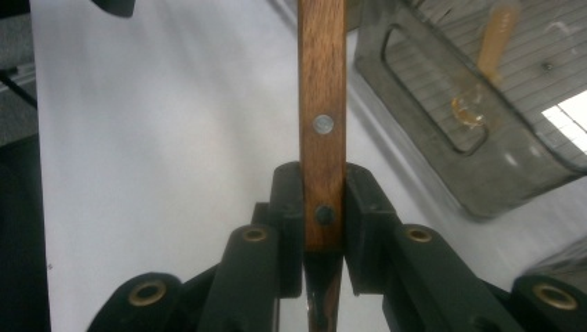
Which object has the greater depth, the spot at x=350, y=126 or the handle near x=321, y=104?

the spot at x=350, y=126

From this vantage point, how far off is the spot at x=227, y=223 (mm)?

186 mm

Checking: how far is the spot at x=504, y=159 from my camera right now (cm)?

13.7 cm

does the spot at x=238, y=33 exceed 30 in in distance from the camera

no

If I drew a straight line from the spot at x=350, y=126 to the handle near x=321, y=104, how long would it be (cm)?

14.2 cm

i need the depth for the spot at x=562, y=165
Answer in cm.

11.4 cm

